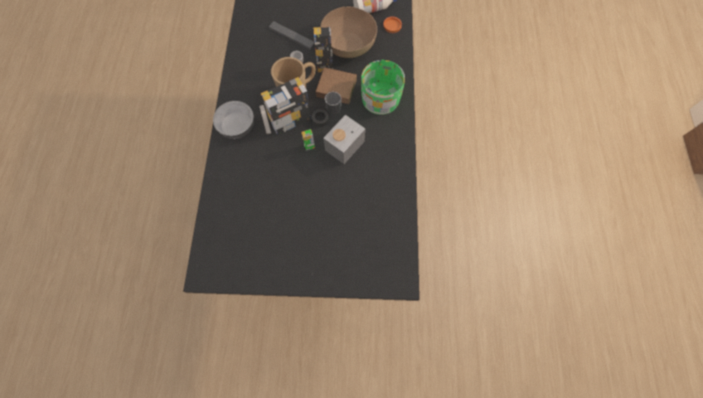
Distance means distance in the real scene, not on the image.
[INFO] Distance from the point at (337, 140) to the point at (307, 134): 3.2 in
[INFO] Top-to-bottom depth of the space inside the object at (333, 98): 1.9 in
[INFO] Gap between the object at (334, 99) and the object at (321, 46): 4.4 in
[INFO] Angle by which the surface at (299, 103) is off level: 90 degrees
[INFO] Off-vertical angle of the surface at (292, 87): 90 degrees
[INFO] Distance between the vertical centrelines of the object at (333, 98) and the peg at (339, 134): 5.3 in
